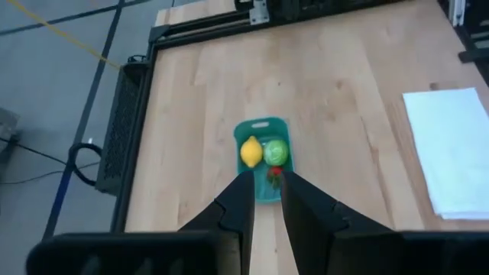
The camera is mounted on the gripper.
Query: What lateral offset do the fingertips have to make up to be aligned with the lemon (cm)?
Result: 0.3 left
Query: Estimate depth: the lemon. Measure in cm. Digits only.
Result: 45.4
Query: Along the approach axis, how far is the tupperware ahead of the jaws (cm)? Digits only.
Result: 36.3
